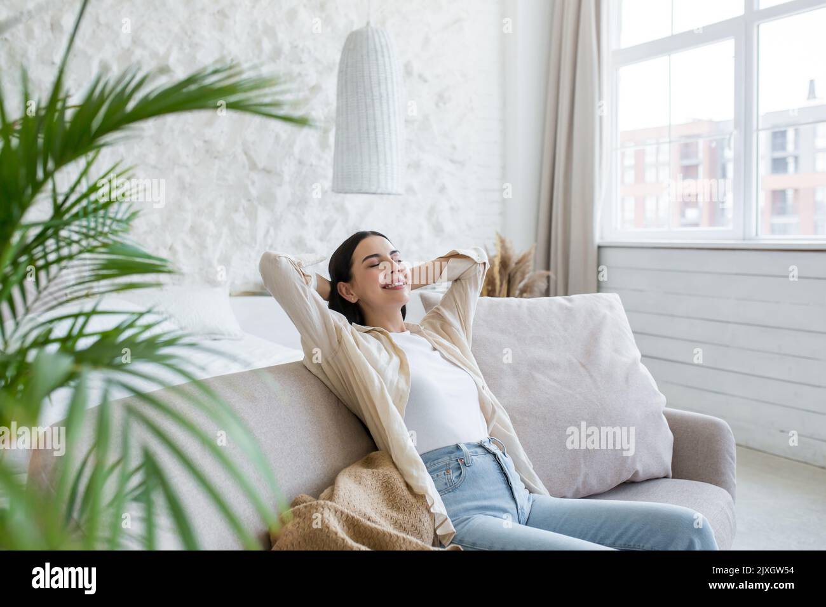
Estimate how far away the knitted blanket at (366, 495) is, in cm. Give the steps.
Opposite edges: (272, 548), (460, 548)
Real span ≈ 34.7 cm
Span in the image = 460 - 272 = 188 px
Focal length ≈ 700 px
Depth = focal length · real span / span in the image = 700 · 34.7 / 188 = 129.2 cm
